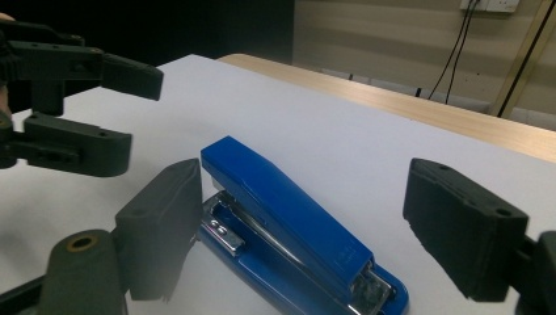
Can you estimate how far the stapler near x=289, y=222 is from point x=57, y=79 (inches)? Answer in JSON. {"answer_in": 6.5}
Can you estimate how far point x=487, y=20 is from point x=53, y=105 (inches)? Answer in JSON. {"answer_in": 53.4}
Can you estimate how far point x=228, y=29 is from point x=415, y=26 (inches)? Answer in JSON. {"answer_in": 31.1}
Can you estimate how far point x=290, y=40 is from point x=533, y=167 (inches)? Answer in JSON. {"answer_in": 44.8}
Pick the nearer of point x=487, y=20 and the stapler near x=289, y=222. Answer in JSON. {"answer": "stapler near x=289, y=222"}
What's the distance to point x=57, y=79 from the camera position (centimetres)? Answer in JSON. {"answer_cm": 17.4}
